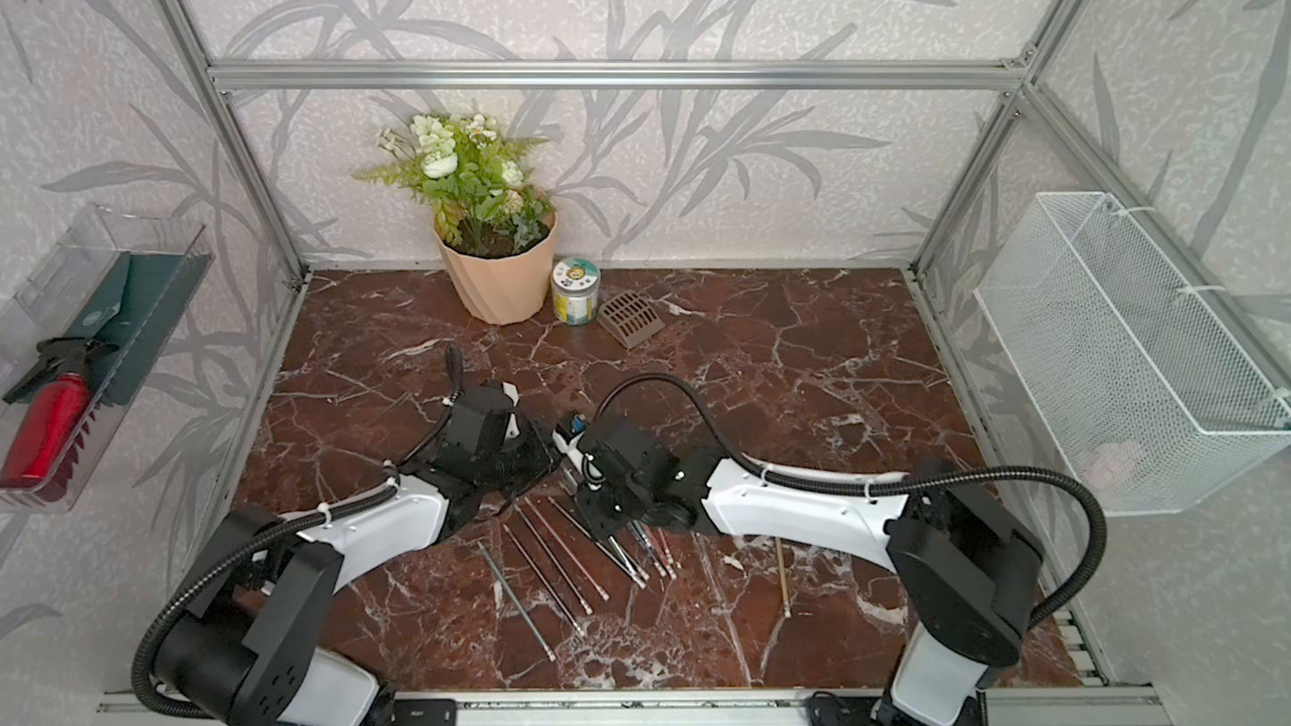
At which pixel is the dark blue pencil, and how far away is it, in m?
(540, 577), 0.866 m
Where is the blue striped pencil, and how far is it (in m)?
(565, 578), 0.865 m
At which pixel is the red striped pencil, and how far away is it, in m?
(567, 551), 0.887 m
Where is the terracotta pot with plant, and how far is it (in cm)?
(495, 232), 105.9 cm
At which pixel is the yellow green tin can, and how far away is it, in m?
(575, 282), 1.092 m
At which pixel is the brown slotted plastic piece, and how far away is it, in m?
(630, 318), 1.124 m
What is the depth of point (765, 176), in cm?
113.2
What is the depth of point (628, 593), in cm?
85.8
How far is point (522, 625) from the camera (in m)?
0.829
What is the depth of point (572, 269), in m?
1.112
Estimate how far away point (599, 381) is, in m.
1.075
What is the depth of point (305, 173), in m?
1.114
